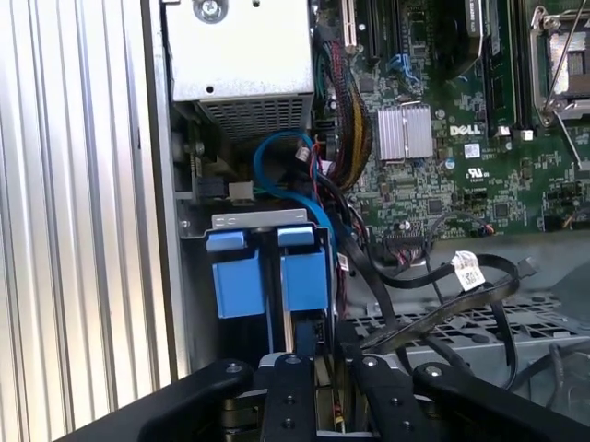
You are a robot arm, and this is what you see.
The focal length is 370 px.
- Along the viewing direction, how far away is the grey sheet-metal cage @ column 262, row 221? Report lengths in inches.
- 6.7 in
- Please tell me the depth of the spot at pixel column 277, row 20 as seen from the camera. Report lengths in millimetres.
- 159 mm
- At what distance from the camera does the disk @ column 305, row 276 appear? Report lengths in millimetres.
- 170 mm
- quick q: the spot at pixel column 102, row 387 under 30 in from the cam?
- yes
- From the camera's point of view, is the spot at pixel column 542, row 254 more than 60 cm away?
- no
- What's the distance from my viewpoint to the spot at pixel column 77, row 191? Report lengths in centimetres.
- 32.0 cm
